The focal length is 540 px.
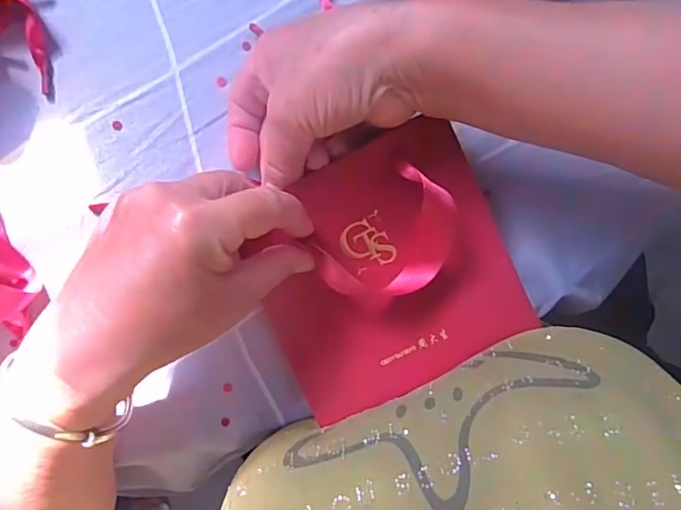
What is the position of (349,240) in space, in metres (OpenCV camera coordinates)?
(0.006, -0.008, 0.297)

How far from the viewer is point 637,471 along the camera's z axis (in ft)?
0.644

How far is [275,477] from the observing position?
271mm

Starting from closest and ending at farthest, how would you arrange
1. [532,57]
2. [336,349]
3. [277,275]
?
[532,57], [277,275], [336,349]

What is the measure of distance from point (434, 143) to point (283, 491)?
0.637ft

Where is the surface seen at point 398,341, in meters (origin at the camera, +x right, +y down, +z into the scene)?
(0.035, 0.051, 0.307)

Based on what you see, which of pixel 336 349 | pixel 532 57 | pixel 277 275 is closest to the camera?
pixel 532 57

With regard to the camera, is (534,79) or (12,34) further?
(12,34)

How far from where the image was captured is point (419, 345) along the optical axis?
30.5 centimetres

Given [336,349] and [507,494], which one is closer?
[507,494]

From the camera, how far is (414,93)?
0.807 feet

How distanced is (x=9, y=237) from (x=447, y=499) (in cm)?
28.0

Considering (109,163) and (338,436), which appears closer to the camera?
(338,436)

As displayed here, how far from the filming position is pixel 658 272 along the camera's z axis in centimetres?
52.8

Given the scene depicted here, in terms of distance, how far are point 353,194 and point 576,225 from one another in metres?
0.137

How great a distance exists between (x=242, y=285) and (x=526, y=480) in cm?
15.0

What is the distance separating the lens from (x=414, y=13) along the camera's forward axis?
225 millimetres

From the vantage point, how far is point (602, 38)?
0.678 ft

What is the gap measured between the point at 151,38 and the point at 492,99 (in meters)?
0.207

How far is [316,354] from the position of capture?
12.12 inches

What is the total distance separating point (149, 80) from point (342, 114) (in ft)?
0.475

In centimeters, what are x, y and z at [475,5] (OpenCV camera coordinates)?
(5.7, -10.3, 22.1)

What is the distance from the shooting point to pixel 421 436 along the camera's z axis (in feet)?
0.848
